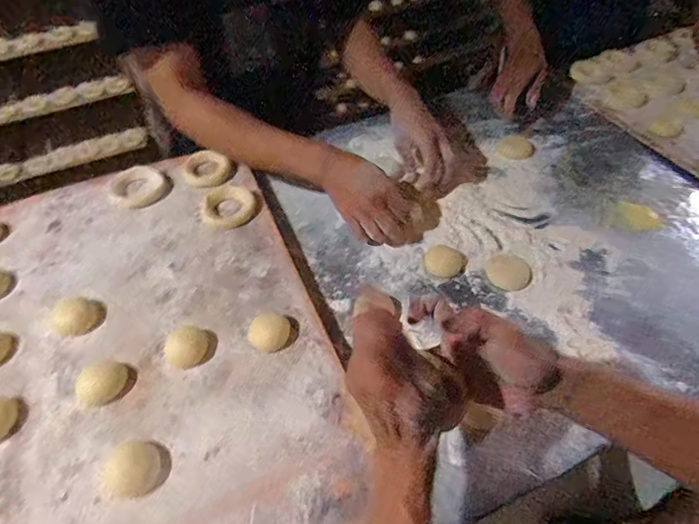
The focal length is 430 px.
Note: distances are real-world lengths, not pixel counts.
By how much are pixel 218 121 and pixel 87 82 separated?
107.9 centimetres

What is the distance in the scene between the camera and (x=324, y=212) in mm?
669

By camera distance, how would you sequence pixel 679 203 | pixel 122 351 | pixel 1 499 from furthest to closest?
pixel 679 203
pixel 122 351
pixel 1 499

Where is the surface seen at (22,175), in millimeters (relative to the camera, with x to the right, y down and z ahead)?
(-1140, -303, 1510)

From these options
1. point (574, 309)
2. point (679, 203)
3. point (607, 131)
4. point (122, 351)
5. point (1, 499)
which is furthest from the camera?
point (607, 131)

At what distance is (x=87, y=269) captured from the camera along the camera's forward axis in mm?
570

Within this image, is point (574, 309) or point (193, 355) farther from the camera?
point (574, 309)

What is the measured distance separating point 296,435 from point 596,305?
16.17 inches

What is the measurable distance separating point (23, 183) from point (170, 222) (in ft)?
4.247

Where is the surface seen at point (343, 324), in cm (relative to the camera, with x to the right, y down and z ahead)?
(-0.7, 7.9, 54.9)

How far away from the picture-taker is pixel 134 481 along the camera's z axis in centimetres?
41.2

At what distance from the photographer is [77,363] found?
494 millimetres

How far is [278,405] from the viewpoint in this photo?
46.9 cm

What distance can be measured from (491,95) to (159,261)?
64.2 centimetres

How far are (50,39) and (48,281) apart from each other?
3.677 ft

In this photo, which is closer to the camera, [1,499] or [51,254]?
[1,499]

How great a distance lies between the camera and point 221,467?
42.6cm

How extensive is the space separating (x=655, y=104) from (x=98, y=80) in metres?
1.566

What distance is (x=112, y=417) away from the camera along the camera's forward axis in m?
0.455

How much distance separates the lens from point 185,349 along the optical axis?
0.495 m

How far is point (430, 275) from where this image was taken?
59.9 centimetres

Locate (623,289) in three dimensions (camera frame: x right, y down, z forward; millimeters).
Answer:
(361, 37, 572)

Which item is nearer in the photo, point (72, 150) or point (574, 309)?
point (574, 309)
